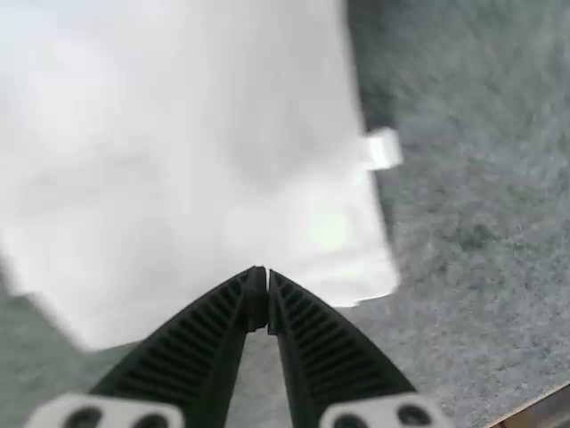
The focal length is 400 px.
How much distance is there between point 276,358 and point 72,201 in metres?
0.12

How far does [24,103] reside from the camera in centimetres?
15.5

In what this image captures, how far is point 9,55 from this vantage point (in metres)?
0.15

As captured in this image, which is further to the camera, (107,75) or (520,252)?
(520,252)

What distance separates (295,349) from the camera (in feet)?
0.31

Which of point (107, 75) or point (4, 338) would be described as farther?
point (4, 338)

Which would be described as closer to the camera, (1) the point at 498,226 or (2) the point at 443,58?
(2) the point at 443,58

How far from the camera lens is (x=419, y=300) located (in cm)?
19.3

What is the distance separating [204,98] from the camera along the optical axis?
0.505 ft

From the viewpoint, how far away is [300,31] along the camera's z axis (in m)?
0.15

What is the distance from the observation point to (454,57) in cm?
14.9

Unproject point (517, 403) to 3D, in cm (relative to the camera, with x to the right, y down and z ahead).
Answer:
(12.1, 10.2, 21.8)

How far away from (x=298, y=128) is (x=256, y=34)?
0.04 m

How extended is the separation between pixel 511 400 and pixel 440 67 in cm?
18.1

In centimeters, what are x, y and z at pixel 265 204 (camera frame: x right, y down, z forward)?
(-1.2, -0.4, 17.1)

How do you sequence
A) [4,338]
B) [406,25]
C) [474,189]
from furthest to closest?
1. [4,338]
2. [474,189]
3. [406,25]

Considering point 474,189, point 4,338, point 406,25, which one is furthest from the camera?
point 4,338

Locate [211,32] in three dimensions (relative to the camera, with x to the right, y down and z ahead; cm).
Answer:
(-2.9, -6.5, 14.5)

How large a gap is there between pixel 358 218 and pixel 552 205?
8.3 cm

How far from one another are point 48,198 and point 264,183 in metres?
0.09

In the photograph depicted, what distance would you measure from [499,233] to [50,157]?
0.19m

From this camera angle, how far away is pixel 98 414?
7.1cm

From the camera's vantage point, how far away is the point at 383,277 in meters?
0.19
